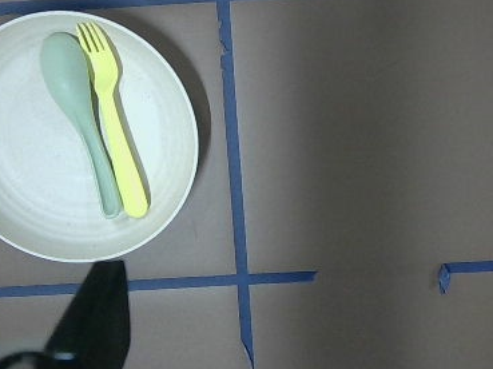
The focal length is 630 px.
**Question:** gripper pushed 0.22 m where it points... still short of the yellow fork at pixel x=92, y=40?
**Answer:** Yes.

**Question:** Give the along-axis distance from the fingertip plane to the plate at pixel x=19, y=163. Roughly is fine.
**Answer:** 34 cm.

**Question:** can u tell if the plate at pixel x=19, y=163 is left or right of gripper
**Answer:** Left.

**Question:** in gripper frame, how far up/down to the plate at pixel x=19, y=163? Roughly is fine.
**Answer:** Down 7 cm.

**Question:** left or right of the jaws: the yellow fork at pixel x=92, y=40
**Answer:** Left.

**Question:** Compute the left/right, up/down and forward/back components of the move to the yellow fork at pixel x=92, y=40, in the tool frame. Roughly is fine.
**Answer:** Left 15 cm; up 3 cm; forward 33 cm.

